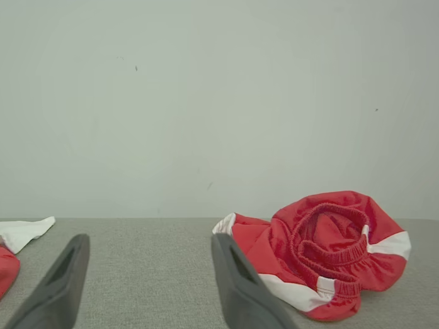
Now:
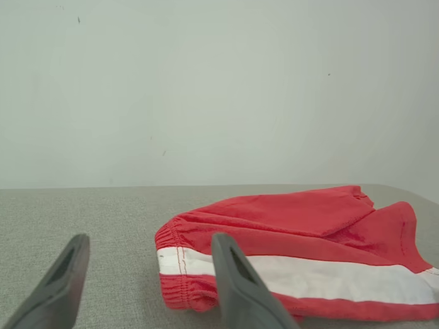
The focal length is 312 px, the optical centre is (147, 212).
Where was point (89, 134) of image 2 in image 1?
[140, 167]
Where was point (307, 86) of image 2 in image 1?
[359, 119]
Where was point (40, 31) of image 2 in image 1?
[101, 77]
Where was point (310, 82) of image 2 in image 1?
[361, 114]
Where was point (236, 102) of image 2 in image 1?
[284, 135]
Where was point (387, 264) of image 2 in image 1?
moved
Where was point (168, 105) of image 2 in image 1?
[216, 140]
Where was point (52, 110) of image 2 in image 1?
[108, 146]
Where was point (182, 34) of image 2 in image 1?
[230, 74]
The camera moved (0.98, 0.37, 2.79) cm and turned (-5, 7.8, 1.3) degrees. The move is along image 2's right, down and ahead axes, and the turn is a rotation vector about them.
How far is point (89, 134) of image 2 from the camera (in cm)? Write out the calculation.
In image 1: (140, 167)
Lens distortion: small
Without the rotation = (140, 167) rotated by (5, -7.8, -1.3) degrees = (95, 139)
Disparity in x = 95 - 89 = 6 px, too small to triangulate
Estimated depth ≈ 64.3 cm
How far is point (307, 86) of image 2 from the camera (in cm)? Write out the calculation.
In image 1: (359, 119)
Lens distortion: small
Without the rotation = (359, 119) rotated by (5, -7.8, -1.3) degrees = (305, 93)
Disparity in y = 93 - 86 = 7 px, too small to triangulate
Estimated depth ≈ 69.6 cm
